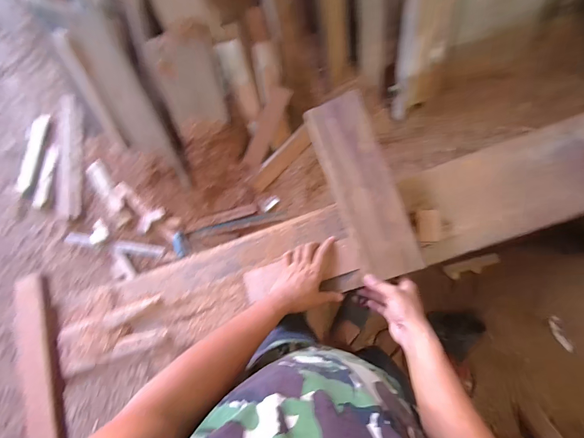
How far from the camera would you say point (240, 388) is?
1.168 ft

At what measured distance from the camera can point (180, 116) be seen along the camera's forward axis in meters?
1.12

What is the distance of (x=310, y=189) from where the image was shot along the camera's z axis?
127.6cm

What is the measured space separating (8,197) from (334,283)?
182.1cm

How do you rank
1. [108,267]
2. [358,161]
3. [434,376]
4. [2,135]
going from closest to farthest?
[434,376] → [358,161] → [108,267] → [2,135]

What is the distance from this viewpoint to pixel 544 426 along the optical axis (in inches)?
41.58

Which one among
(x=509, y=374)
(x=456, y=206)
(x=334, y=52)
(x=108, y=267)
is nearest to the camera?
(x=456, y=206)

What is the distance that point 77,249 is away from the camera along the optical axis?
1.46 metres

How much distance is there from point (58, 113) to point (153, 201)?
727 mm

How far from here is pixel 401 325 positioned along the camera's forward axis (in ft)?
1.70

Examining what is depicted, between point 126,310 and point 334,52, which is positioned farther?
point 334,52

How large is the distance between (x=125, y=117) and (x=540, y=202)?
1.30 m

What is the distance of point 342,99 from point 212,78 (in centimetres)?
60.5

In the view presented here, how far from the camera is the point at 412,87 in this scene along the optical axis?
40.97 inches

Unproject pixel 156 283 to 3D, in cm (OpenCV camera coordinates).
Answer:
(-33.4, 16.0, 74.9)

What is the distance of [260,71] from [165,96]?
1.131 feet

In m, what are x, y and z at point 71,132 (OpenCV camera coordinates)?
(-1.074, -0.423, 1.478)

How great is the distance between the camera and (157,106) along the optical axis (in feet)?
3.59

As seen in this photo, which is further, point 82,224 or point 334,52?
point 82,224

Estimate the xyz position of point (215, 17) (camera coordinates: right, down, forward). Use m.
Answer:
(-0.242, -0.634, 0.955)

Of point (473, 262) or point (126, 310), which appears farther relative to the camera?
point (473, 262)

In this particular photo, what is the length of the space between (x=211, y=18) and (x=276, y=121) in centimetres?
39.0

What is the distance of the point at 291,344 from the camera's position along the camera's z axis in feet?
1.79
